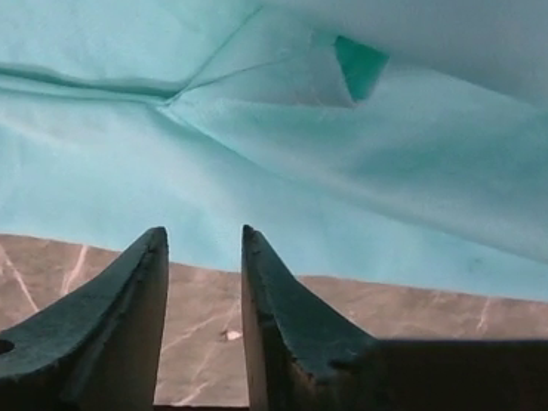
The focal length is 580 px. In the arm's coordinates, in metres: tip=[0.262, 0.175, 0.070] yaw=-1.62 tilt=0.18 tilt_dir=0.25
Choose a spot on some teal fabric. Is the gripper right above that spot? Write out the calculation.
Teal fabric: at (387, 45)
Where the gripper would land: (216, 126)
Offset right in the image ~ 0.046 m
Offset up in the image ~ 0.034 m
Image right, in the arm's axes = (cos(yaw), sin(yaw)) = (cos(-1.62), sin(-1.62)) = (-0.049, -0.999)
Image up, in the arm's axes = (-sin(yaw), cos(yaw)) = (0.999, -0.049)
Move = offset right * image right + offset up * image up = 0.046 * (-0.049, -0.999) + 0.034 * (0.999, -0.049) = (0.032, -0.048) m
New position = tip + move = (0.262, 0.175) + (0.032, -0.048) = (0.294, 0.127) m
Distance to move = sqrt(0.032**2 + (-0.048)**2) = 0.058 m
Lined up (within 0.02 m)? 0.058 >= 0.02, so no
